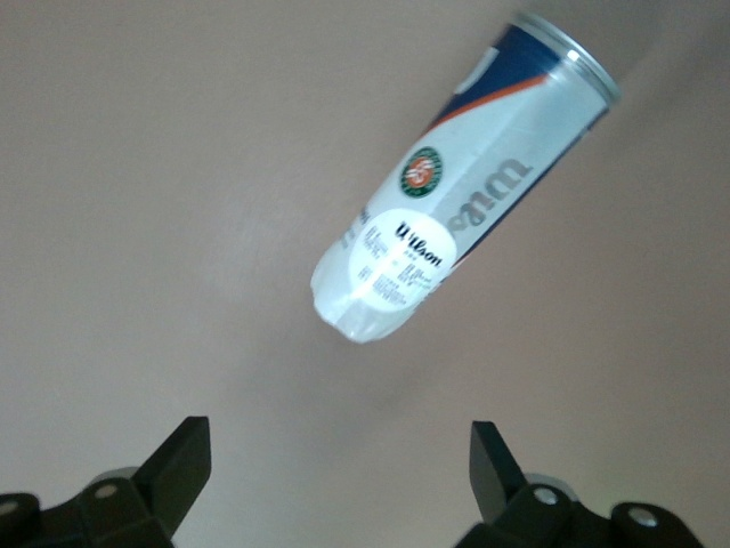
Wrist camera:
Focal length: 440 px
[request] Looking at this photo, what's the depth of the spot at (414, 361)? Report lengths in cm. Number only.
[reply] 38.4
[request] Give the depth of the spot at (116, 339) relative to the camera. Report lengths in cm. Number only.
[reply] 42.1
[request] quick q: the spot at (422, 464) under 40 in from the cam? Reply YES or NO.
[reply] YES
